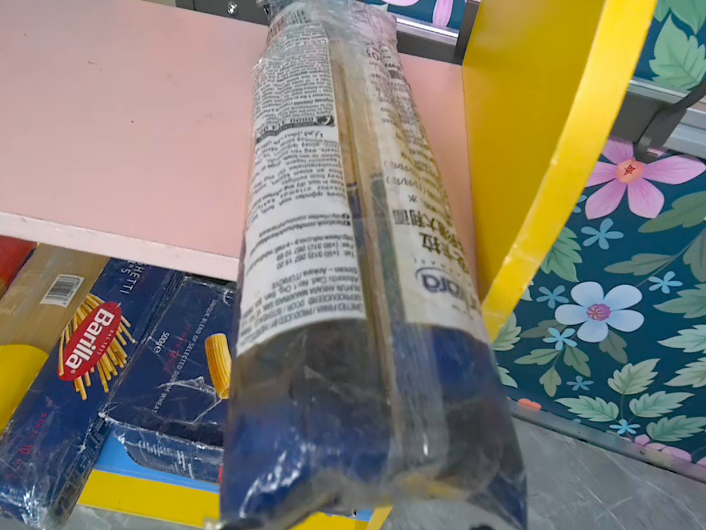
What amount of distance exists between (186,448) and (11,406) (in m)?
0.16

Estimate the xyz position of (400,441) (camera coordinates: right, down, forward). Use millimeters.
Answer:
(10, 36, 92)

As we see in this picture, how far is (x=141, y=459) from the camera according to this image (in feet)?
1.06

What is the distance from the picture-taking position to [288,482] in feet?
0.29

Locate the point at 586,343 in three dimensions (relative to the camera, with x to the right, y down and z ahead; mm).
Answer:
(282, 91, 524)

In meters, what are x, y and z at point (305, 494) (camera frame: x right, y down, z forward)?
(-0.010, 0.045, 0.088)

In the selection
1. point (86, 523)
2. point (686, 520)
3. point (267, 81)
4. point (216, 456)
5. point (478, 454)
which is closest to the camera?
point (478, 454)

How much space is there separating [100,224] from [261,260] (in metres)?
0.08

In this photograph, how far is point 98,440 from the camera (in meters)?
0.34

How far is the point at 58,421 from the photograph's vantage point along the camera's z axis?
0.32 m

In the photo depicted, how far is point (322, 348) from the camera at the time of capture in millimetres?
103

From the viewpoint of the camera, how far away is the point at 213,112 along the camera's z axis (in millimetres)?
223

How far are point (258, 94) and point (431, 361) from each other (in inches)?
5.57

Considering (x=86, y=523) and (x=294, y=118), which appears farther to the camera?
(x=86, y=523)

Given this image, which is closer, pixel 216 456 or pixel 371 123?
pixel 371 123

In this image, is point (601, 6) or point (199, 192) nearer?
point (601, 6)

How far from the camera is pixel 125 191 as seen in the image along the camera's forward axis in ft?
0.57

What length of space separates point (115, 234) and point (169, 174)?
3.8 cm

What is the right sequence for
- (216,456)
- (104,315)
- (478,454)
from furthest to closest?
1. (104,315)
2. (216,456)
3. (478,454)

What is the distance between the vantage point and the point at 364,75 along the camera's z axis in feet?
0.63

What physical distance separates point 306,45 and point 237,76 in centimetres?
6.2

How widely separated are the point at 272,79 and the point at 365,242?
0.10m

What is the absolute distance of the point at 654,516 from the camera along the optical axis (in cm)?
51.9
